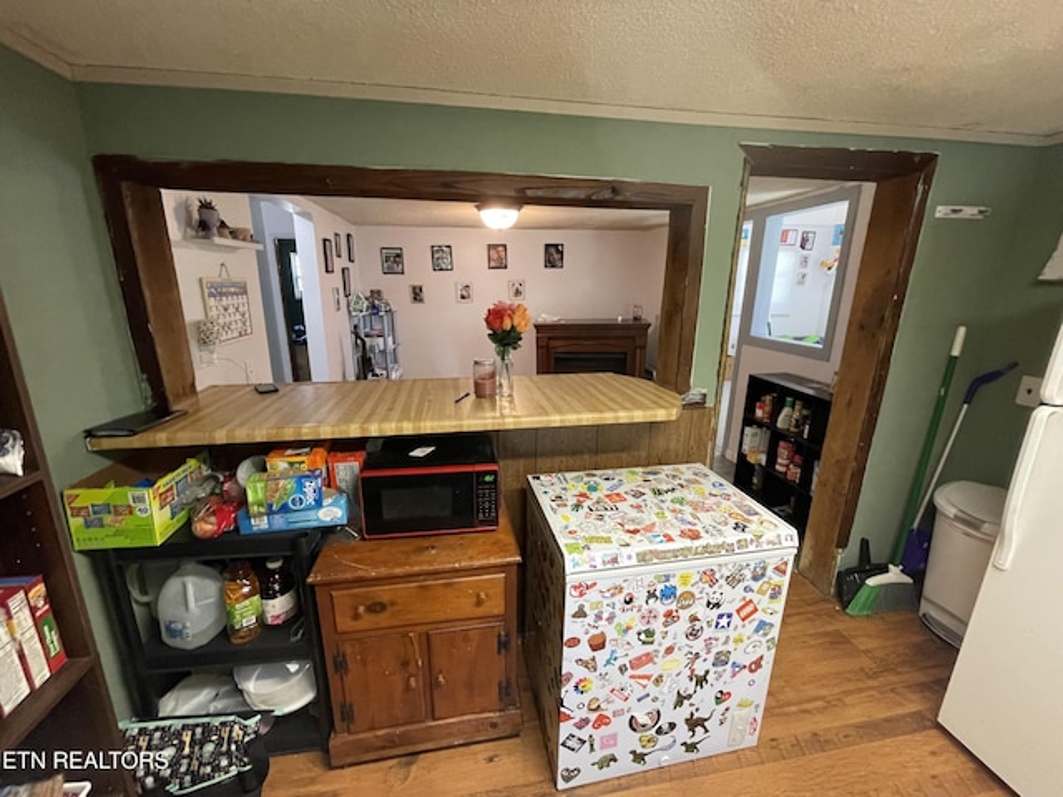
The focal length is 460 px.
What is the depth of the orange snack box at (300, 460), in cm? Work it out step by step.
Opposite edges: (264, 460), (327, 460)
Real size ~ 19.3 cm
Apparent size = 327 - 264 = 63 px
Depth = focal length * real size / apparent size = 460 * 19.3 / 63 = 140.9 cm
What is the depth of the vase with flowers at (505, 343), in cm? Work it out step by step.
Opposite edges: (494, 302), (512, 395)
Real size ~ 31.7 cm
Apparent size = sqrt((512 - 494)**2 + (395 - 302)**2) = 95 px
Depth = focal length * real size / apparent size = 460 * 31.7 / 95 = 153.5 cm
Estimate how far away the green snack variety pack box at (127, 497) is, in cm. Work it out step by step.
Opposite edges: (62, 491), (210, 471)
Real size ~ 39.9 cm
Apparent size = sqrt((210 - 62)**2 + (491 - 471)**2) = 149 px
Depth = focal length * real size / apparent size = 460 * 39.9 / 149 = 123.2 cm
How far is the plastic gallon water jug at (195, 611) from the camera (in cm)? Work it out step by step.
Opposite edges: (191, 561), (191, 650)
Real size ~ 27.4 cm
Apparent size = 650 - 561 = 89 px
Depth = focal length * real size / apparent size = 460 * 27.4 / 89 = 141.6 cm
